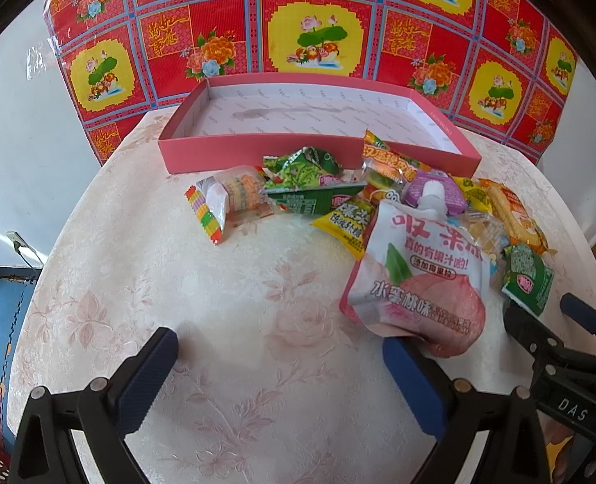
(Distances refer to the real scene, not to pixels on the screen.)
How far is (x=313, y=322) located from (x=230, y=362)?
4.4 centimetres

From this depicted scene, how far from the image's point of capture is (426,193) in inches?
5.43

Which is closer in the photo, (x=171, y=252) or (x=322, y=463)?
(x=322, y=463)

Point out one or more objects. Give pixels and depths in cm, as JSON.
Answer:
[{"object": "bare counter", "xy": [249, 291], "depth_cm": 12.4}, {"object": "peach pouch", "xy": [419, 275], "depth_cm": 9.9}, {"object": "pink box", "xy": [217, 153], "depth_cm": 17.1}]

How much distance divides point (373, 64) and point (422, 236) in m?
0.27

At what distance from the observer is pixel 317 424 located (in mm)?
87

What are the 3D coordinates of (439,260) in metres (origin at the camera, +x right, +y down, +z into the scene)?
(0.065, 0.008, 0.102)

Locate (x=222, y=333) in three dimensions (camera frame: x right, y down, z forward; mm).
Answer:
(-35, 43, 109)

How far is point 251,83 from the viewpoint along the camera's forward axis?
0.27 metres

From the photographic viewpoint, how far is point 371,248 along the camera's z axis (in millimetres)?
107

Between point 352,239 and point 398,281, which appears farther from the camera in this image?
point 352,239

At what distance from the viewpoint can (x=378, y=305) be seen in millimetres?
97

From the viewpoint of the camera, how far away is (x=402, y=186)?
0.15 metres

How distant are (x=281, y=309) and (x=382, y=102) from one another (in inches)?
12.19

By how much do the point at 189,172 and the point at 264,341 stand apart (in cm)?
14.3

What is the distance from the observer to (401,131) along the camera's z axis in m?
0.24

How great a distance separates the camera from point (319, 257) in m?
0.14

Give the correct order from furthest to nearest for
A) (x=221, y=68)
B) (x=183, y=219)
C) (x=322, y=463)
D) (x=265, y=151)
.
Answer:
(x=221, y=68), (x=265, y=151), (x=183, y=219), (x=322, y=463)
